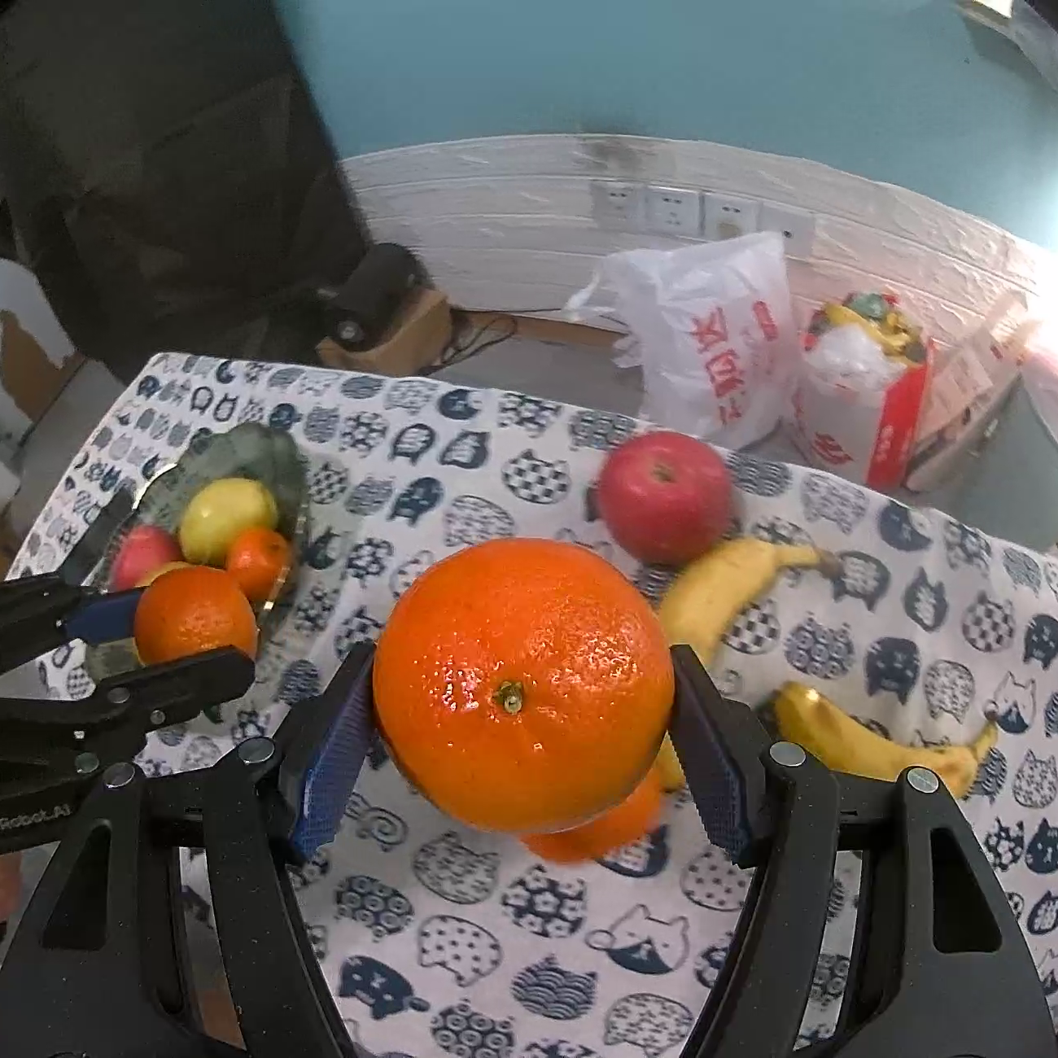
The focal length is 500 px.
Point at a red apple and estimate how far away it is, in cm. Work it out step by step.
Position in the image: (662, 487)
Endpoints: (596, 498), (732, 498)
Span in the image = 732 − 596 = 136 px
Physical span ≈ 6.9 cm
Distance = focal length × physical span / span in the image = 500 × 6.9 / 136 = 25.4 cm
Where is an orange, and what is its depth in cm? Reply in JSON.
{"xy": [522, 666], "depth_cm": 8.5}
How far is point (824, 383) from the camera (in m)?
0.49
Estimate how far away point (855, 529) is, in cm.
24.7
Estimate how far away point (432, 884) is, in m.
0.20
